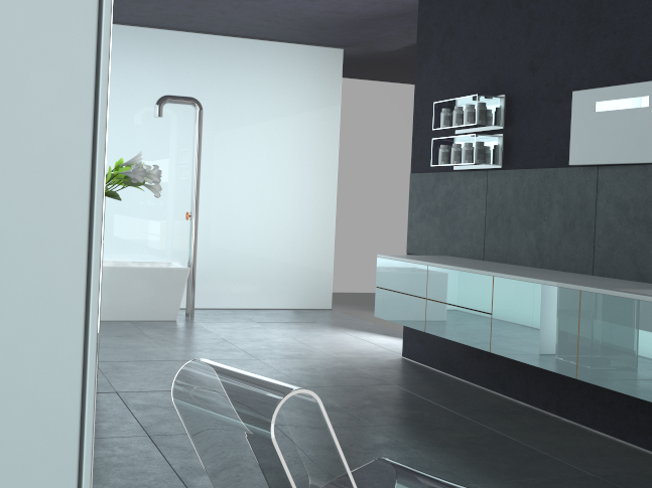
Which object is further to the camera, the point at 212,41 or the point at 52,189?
the point at 212,41

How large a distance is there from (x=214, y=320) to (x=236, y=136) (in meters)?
2.71

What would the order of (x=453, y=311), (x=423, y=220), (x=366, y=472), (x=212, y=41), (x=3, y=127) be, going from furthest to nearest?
(x=212, y=41), (x=423, y=220), (x=453, y=311), (x=366, y=472), (x=3, y=127)

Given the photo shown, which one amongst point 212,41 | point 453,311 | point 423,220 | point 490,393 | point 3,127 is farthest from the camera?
point 212,41

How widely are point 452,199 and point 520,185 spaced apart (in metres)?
1.05

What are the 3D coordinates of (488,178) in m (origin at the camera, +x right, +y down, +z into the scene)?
(1.38, -0.56, 7.69)

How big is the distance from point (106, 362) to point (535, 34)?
461 cm

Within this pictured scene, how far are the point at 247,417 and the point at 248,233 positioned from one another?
31.0 feet

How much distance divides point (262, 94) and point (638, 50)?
7036 mm

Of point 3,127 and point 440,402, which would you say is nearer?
point 3,127

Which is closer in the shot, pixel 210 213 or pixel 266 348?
pixel 266 348

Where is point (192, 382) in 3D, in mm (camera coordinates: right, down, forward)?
(-496, 517, 3324)

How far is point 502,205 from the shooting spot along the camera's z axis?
24.6 feet

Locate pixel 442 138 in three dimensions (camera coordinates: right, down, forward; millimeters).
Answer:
(1030, -936, 7934)

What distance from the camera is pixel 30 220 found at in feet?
4.95

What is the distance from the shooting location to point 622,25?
622 cm

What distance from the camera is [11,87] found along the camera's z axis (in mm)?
1484

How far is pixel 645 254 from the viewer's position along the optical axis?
19.5 ft

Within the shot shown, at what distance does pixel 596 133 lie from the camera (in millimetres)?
6291

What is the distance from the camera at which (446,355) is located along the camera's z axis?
8.30m

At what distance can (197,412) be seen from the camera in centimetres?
329

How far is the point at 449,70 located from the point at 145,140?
4.96 meters

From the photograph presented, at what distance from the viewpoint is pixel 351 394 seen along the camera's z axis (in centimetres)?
716
